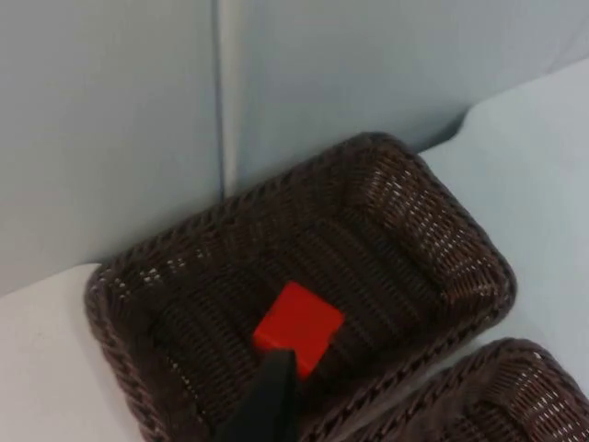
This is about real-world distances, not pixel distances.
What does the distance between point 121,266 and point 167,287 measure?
0.164ft

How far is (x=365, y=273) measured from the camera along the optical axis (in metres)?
0.485

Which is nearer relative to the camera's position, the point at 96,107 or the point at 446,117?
the point at 96,107

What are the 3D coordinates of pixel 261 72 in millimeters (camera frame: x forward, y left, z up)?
(385, 25, 108)

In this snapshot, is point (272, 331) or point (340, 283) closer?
point (272, 331)

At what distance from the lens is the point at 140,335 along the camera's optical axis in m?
0.423

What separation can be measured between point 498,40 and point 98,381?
448 millimetres

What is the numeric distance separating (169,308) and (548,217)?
0.363m

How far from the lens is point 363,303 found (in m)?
0.471

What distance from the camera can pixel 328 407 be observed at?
39.2 cm

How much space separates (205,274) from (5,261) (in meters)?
0.148

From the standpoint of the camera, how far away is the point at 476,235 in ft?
1.482

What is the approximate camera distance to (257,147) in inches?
18.14

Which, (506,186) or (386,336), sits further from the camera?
(506,186)

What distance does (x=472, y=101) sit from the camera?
0.596 m

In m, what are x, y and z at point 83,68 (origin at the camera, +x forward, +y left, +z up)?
(0.310, 0.117, 0.089)

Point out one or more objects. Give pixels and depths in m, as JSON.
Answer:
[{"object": "red cube", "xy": [298, 328], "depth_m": 0.403}]

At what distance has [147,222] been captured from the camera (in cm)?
47.6
